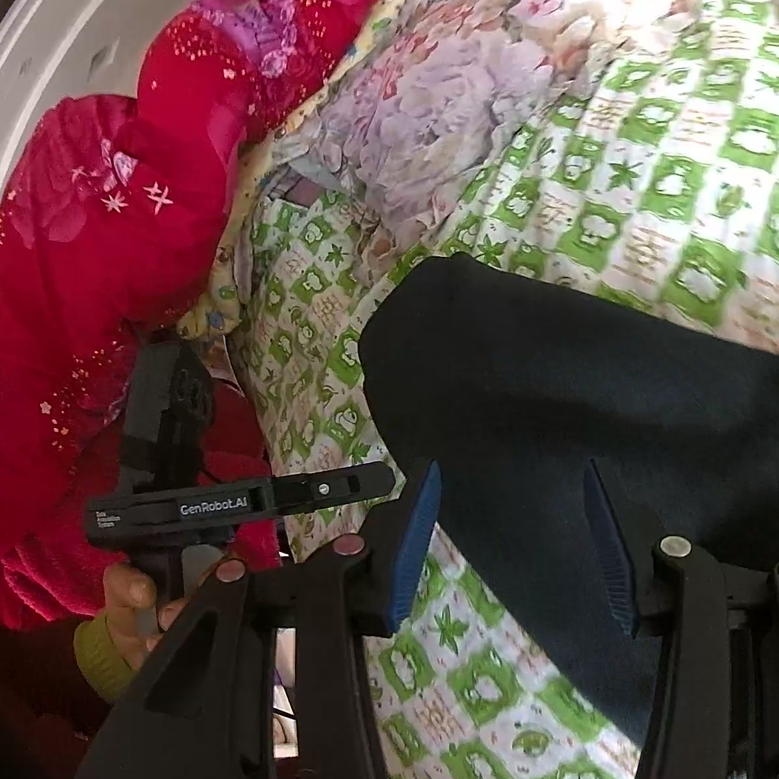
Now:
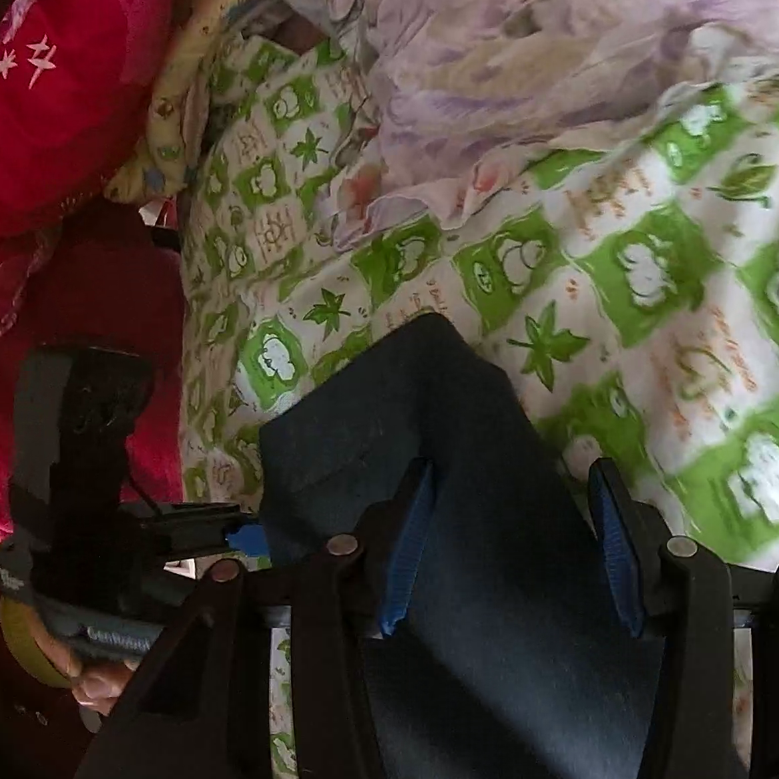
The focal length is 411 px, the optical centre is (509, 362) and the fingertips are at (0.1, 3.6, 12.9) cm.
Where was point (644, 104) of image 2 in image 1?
[491, 147]
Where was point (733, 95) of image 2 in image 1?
[532, 123]
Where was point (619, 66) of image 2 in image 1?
[478, 136]
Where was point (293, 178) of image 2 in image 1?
[331, 274]
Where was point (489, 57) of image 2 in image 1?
[423, 156]
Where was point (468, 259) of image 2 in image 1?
[446, 246]
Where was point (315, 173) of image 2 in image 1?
[345, 267]
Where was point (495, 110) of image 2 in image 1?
[434, 178]
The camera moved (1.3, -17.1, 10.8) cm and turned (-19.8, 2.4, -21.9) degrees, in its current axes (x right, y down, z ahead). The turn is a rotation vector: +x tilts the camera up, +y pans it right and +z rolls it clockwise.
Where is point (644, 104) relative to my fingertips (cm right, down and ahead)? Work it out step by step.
Match in image 1: (491, 147)
Lens distortion: too large to triangulate
Depth by eye ~ 12.8 cm
Right of the camera ~ 5.2 cm
Down from the camera ~ -9.8 cm
From the fingertips = (right, down, depth) - fingertips = (5.2, -9.8, 12.8) - (0.1, 3.6, 12.9) = (5.1, -13.4, -0.1) cm
Would the fingertips close on that exact spot? no
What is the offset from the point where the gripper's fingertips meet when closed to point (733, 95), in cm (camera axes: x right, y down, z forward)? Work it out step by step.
Match in image 1: (532, 123)
Lens distortion: large, but it mostly cancels out here
Without the rotation = (532, 123) rotated by (19.8, -2.4, 21.9) degrees = (668, -84)
Disparity in y = -84 - 95 = -179 px
Pixels from centre = -84 - 362 = -446 px
Depth = (focal length * move down - pixels from centre * move ahead) / disparity = (411 * (-17.1) - (-446) * 10.8) / (-179) = (-7028.1 - (-4816.8)) / (-179) = -2211.3 / (-179) = 12.4 cm
Right of the camera ~ 9.3 cm
Down from the camera ~ -11.1 cm
From the fingertips = (right, down, depth) - fingertips = (9.3, -11.1, 12.4) - (0.1, 3.6, 12.9) = (9.2, -14.7, -0.5) cm
Would the fingertips close on that exact spot? no
